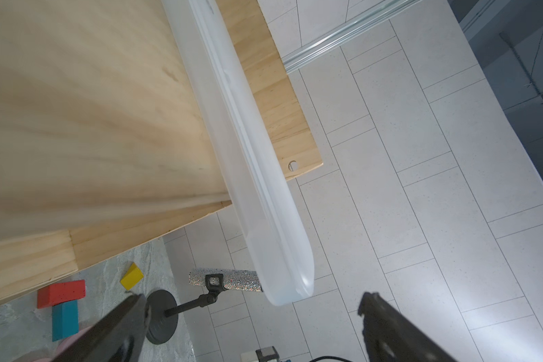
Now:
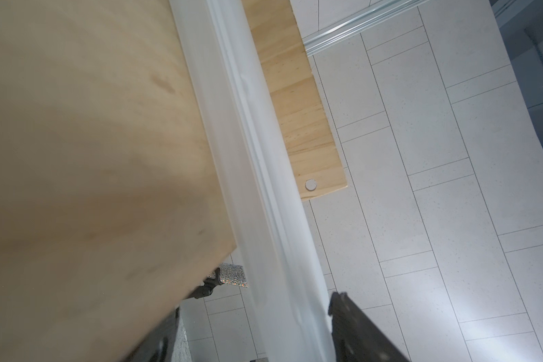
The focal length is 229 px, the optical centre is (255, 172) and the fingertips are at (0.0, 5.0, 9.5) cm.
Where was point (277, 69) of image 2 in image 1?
[258, 73]
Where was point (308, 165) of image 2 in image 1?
[289, 149]
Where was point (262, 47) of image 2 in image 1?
[245, 57]
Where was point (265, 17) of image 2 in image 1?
[246, 33]
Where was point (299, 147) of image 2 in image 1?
[281, 135]
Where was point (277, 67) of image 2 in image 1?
[259, 72]
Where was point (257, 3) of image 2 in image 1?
[239, 23]
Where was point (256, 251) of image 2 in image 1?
[246, 202]
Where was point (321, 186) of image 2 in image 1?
[301, 165]
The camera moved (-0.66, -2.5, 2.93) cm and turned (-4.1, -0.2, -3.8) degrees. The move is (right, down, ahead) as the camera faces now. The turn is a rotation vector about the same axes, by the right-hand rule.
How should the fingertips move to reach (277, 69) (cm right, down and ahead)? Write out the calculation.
Same point in image 1: (258, 73)
Lens distortion: small, but non-square pixels can throw off triangulation
Depth by eye ≈ 16.6 cm
Right of the camera ≈ 1.6 cm
Down from the camera ≈ -7.0 cm
Offset = (right, down, depth) - fingertips = (1.6, -7.0, 16.6) - (0.0, 5.0, 9.5) = (1.6, -12.0, 7.1) cm
Between the fingers? no
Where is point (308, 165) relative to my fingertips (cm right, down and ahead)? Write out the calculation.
Same point in image 1: (289, 149)
Lens distortion: small
With the camera's turn undone = (289, 149) rotated by (4.1, 0.2, 3.8) degrees = (292, 135)
Parallax in y = 135 - 165 = -30 px
Pixels from centre = 135 - 172 = -37 px
Depth = (focal length · move down - pixels from centre · move ahead) / parallax = (229 · (-2.5) - (-37) · 2.93) / (-30) = (-572.5 - (-108.41)) / (-30) = -464.09 / (-30) = 15.5 cm
Right of the camera = (x - centre x) · depth / focal length = (308 - 255) · 15.5 / 229 = 3.6 cm
Down from the camera = (y - centre y) · depth / focal length = (165 - 172) · 15.5 / 229 = -0.5 cm
Offset = (right, down, depth) - fingertips = (3.6, -0.5, 15.5) - (0.0, 5.0, 9.5) = (3.6, -5.5, 6.0) cm
Between the fingers? no
